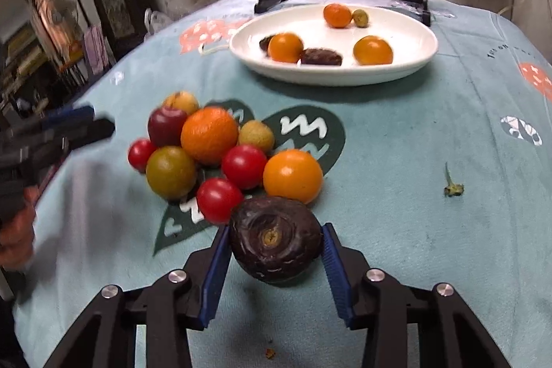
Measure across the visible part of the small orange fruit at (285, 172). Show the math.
Actual size ≈ 3.4 cm
Endpoints: (265, 168), (322, 181)
Size in the image = √((322 - 265)² + (181 - 168)²) = 58 px
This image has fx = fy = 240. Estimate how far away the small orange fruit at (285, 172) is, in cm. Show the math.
Depth = focal length × actual size / size in the image = 240 × 3.4 / 58 = 14.1 cm
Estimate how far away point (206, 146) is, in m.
0.167
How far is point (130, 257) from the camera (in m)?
0.145
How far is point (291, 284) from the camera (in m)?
0.121
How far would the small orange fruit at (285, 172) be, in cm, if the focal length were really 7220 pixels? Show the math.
Depth = focal length × actual size / size in the image = 7220 × 3.4 / 58 = 423.2 cm
